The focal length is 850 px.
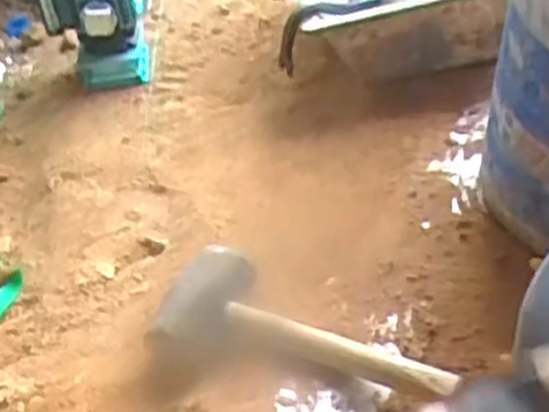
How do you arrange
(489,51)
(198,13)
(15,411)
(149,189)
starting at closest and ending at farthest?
(15,411), (149,189), (489,51), (198,13)

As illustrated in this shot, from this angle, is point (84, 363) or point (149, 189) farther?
point (149, 189)

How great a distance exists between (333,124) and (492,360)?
41.7 centimetres

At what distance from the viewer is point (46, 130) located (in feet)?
3.800

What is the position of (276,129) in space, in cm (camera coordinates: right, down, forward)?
(0.3, -9.8, 109.8)

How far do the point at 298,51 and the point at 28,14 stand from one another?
52.3cm

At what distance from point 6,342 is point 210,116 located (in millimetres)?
428

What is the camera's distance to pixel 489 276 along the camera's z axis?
85.3 centimetres

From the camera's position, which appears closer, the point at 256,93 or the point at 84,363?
the point at 84,363

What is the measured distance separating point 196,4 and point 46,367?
0.764m

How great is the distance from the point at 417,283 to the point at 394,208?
0.122 metres

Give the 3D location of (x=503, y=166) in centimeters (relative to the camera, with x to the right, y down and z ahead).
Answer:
(23.1, -4.0, 87.6)

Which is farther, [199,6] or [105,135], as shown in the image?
[199,6]

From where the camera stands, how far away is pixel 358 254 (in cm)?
85.6

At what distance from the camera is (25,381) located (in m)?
0.813

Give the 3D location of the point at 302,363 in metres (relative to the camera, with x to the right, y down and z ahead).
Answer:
(0.024, 0.137, 0.745)

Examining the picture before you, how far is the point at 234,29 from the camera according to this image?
1330 millimetres

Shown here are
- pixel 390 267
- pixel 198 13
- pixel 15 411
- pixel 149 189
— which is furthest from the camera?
pixel 198 13

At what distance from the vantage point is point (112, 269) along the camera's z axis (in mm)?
930

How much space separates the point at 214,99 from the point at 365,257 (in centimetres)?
41.0

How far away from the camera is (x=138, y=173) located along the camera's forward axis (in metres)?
1.056

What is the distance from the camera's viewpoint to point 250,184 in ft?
3.282

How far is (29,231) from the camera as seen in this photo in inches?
39.46
